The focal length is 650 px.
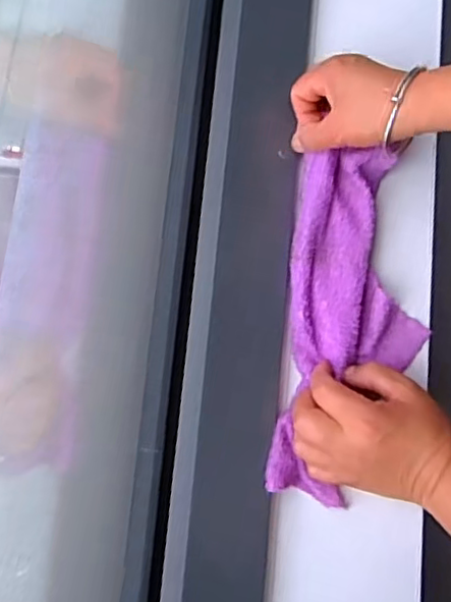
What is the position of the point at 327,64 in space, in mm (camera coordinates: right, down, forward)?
(77, -179, 479)

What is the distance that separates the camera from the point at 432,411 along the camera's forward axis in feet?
1.535

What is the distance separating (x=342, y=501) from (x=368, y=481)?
0.033 metres

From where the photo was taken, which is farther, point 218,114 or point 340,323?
point 218,114

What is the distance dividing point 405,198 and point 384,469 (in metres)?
0.216

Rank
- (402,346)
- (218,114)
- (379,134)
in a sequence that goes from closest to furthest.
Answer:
(379,134)
(402,346)
(218,114)

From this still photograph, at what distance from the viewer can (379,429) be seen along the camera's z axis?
1.484ft

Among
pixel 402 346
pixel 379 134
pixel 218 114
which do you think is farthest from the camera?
pixel 218 114

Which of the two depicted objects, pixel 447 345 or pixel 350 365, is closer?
pixel 350 365

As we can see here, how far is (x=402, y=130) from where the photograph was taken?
1.493ft

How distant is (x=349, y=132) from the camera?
47.5 centimetres

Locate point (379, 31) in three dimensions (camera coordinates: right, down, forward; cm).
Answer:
(30.1, -52.7, 122.6)

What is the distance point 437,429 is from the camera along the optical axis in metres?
0.462

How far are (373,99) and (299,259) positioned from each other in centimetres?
13.1

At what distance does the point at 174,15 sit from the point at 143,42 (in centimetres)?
9.2

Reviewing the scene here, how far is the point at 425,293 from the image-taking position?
0.527 metres

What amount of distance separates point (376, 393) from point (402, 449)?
4.9cm

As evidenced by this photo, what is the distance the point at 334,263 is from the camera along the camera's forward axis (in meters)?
0.507

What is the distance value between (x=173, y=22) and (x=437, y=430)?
97.1cm

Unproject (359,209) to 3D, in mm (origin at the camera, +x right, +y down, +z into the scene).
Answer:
(107, -73, 510)

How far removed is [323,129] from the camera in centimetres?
48.3

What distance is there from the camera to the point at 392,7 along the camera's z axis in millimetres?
1223
